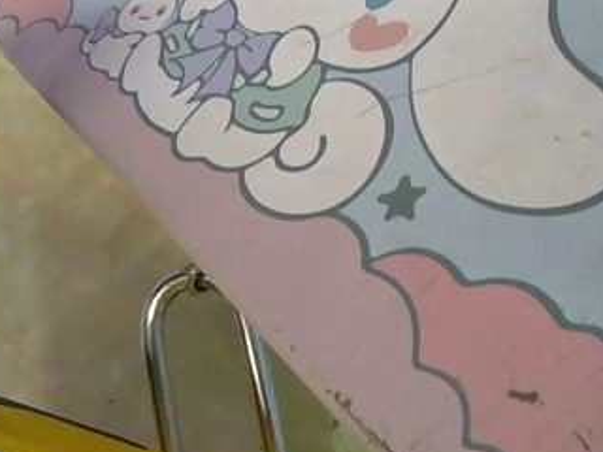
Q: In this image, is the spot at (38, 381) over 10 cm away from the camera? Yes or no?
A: yes
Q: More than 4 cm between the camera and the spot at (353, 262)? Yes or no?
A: yes
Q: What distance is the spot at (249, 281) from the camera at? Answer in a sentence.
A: In this image, the depth of the spot at (249, 281) is roughly 8.8 cm.
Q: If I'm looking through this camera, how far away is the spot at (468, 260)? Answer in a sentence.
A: The distance from the camera to the spot at (468, 260) is 7.5 cm.
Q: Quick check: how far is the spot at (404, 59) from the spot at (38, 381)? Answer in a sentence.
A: A string stretched from the spot at (404, 59) to the spot at (38, 381) would measure 16.0 cm.
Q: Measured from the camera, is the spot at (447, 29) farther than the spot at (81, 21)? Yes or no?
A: no
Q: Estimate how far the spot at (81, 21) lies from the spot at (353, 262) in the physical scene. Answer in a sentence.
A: Taking depth into account, the spot at (353, 262) and the spot at (81, 21) are 8.3 cm apart.
